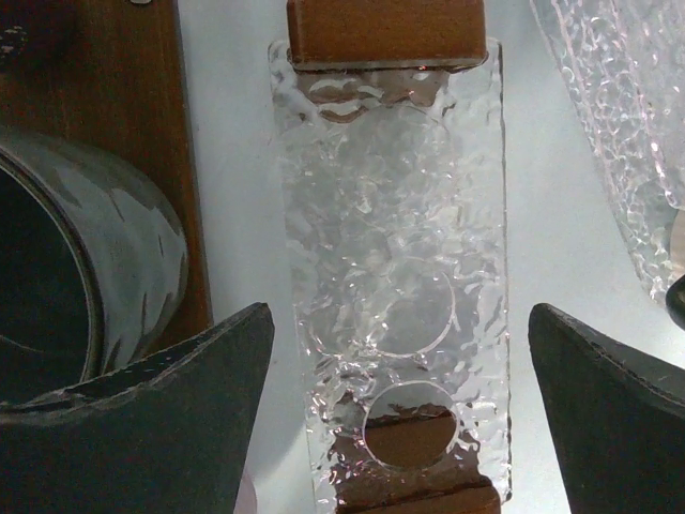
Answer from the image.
### The mauve-grey mug at pixel [29, 236] right of the gripper? Write 1 for yes and 0 for no.
0

### What's the z-distance of the mauve-grey mug at pixel [29, 236] from the camera? Tell me briefly.
16.4 cm from the camera.

